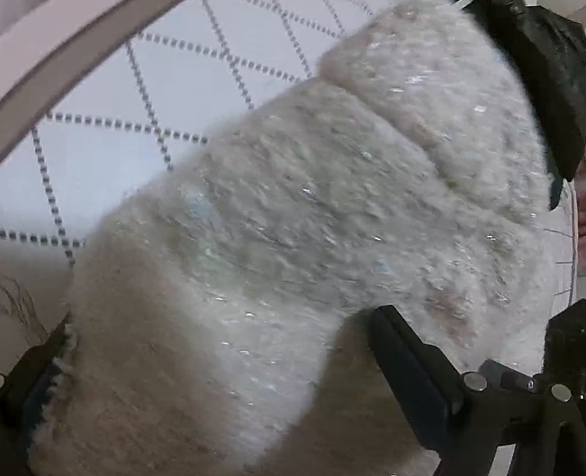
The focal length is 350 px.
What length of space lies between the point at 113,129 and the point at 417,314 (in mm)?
151

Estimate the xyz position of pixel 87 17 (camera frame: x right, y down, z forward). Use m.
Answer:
(-0.102, -0.114, 0.130)

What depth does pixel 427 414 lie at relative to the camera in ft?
0.254

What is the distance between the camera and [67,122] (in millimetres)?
124

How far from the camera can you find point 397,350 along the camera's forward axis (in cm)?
9.9

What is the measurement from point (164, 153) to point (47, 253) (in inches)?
2.71

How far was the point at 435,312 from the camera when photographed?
0.132m

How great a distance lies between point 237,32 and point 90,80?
0.093m

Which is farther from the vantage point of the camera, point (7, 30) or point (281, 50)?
point (281, 50)

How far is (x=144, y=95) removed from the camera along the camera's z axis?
0.145 meters

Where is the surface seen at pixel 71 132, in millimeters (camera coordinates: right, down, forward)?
(-95, -46, 124)

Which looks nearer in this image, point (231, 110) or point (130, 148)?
point (130, 148)

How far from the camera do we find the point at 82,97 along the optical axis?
128mm

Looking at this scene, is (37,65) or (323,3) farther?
(323,3)

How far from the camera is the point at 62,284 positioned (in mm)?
119

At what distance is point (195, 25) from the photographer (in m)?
0.165

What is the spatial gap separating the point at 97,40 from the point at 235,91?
7.9cm

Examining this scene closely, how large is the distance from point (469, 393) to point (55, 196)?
15.9cm

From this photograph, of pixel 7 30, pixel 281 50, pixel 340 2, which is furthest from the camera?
pixel 340 2

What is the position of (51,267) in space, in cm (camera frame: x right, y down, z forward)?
(-9.6, 1.4, 11.7)

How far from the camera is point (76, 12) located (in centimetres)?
12.7

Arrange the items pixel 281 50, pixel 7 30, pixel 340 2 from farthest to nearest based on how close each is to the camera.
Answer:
pixel 340 2 > pixel 281 50 > pixel 7 30

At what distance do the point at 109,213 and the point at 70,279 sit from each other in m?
0.033
